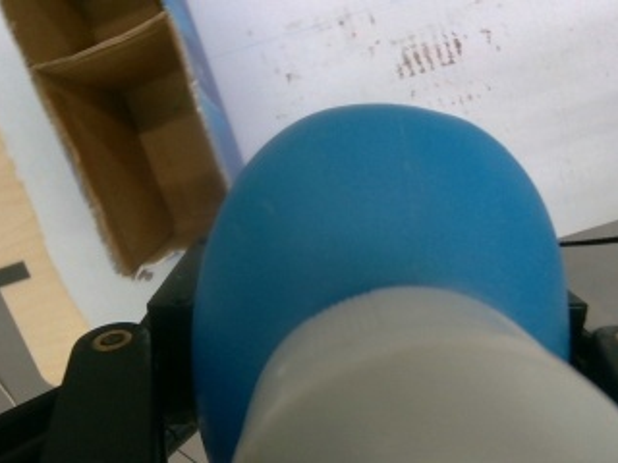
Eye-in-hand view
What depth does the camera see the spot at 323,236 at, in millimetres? 80 mm
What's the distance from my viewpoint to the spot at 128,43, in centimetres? 28.5 cm
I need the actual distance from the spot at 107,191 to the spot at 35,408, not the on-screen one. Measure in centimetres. 27.0 cm
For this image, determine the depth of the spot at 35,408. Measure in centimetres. 7.8 cm
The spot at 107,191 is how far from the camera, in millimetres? 319 mm
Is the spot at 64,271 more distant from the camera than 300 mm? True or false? true
